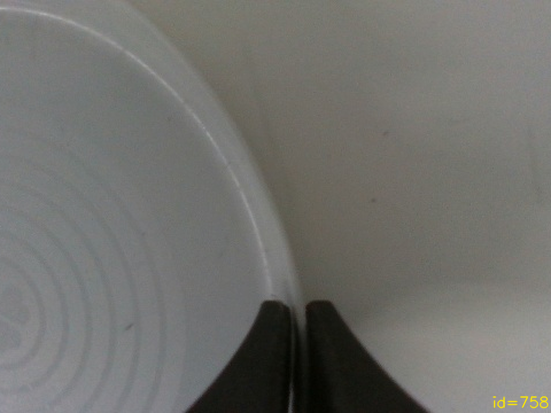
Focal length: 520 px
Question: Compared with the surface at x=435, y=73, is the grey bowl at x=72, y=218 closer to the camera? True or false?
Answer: false

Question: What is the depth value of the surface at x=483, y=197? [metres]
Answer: 0.121 meters

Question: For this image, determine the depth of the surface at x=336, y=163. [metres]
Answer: 0.129 meters

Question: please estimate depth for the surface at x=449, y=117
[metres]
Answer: 0.121 meters

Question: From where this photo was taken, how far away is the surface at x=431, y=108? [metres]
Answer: 0.122 meters

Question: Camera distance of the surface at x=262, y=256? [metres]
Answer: 0.132 meters

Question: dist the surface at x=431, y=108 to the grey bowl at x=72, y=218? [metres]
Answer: 0.097 meters

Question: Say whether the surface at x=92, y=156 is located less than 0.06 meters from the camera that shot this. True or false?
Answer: false

